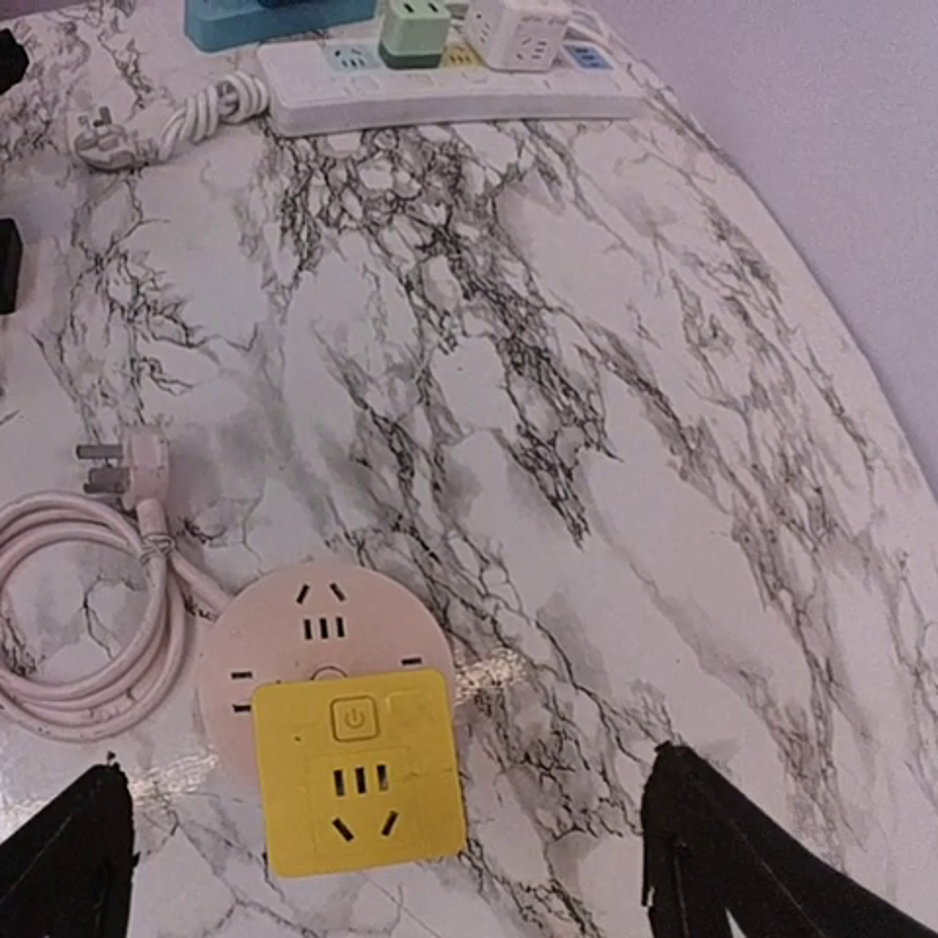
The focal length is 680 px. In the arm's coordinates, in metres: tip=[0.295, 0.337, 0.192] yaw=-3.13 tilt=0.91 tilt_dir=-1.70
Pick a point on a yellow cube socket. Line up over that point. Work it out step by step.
Yellow cube socket: at (358, 770)
Where the gripper would land: (321, 787)
Error right in the image ≈ 0.010 m
Error up in the image ≈ 0.006 m
Image right, in the arm's axes = (cos(yaw), sin(yaw)) = (cos(-3.13), sin(-3.13)) = (-1.000, -0.012)
Image up, in the arm's axes = (-sin(yaw), cos(yaw)) = (0.012, -1.000)
Move = error right * image right + error up * image up = 0.010 * (-1.000, -0.012) + 0.006 * (0.012, -1.000) = (-0.010, -0.006) m
Target = tip + move = (0.295, 0.337) + (-0.010, -0.006) = (0.285, 0.331) m
Length of the move = sqrt((-0.010)^2 + (-0.006)^2) = 0.012 m
Lined up before moving (within 0.02 m)? 0.012 < 0.02, so yes
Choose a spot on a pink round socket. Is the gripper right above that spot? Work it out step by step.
Pink round socket: at (319, 620)
Where the gripper would land: (321, 787)
Error right in the image ≈ 0.004 m
Error up in the image ≈ 0.064 m
Image right, in the arm's axes = (cos(yaw), sin(yaw)) = (cos(-3.13), sin(-3.13)) = (-1.000, -0.012)
Image up, in the arm's axes = (-sin(yaw), cos(yaw)) = (0.012, -1.000)
Move = error right * image right + error up * image up = 0.004 * (-1.000, -0.012) + 0.064 * (0.012, -1.000) = (-0.003, -0.064) m
Target = tip + move = (0.295, 0.337) + (-0.003, -0.064) = (0.292, 0.273) m
Length of the move = sqrt((-0.003)^2 + (-0.064)^2) = 0.064 m
Lined up (within 0.02 m)? 0.064 >= 0.02, so no
